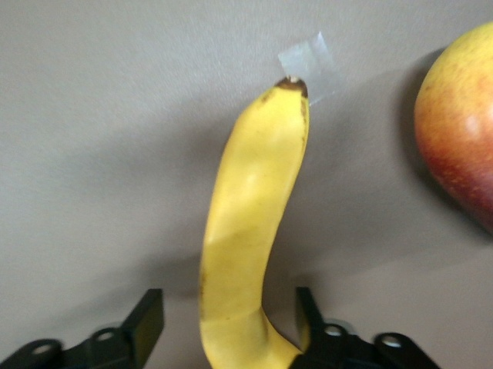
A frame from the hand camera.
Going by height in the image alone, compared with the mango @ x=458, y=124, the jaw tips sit lower.
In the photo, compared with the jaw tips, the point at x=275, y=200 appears higher.
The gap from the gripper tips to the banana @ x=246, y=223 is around 0.058 m.
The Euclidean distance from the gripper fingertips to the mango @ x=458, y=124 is 0.138 m.
